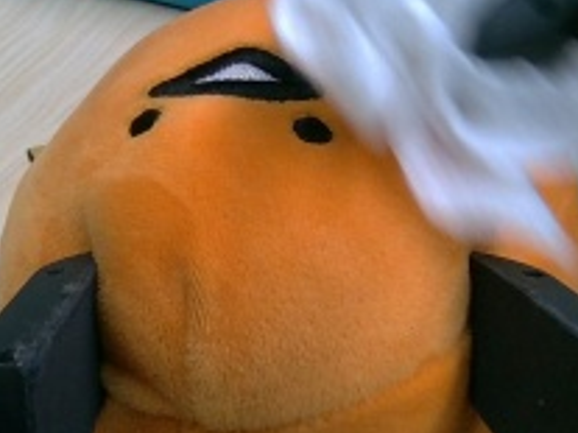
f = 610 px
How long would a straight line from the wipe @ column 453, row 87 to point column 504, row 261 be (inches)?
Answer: approximately 1.0in
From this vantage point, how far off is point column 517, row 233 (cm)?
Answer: approximately 9.0cm
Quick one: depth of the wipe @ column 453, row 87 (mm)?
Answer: approximately 93mm
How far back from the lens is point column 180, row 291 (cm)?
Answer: approximately 7.7cm
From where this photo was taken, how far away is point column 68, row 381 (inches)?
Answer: approximately 2.8in
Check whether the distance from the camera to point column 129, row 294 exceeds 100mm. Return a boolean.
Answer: false
